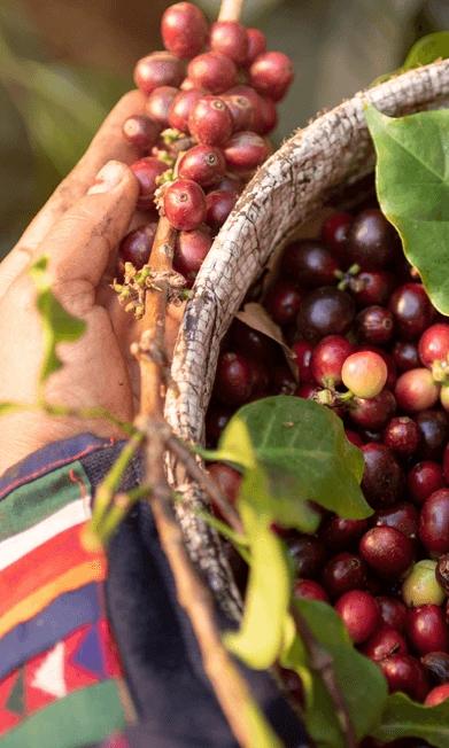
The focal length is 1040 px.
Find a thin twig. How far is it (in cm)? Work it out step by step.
Location: (206, 483)
Edge pixels: (170, 436), (244, 534)
Size in pixels = √((244 - 170)² + (534 - 436)²) = 123 px
True size ≈ 2.6 cm
Distance = focal length × true size / size in pixels = 1040 × 2.6 / 123 = 22.0 cm
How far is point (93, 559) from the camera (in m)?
0.25
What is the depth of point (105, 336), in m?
0.31
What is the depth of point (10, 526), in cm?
26.7
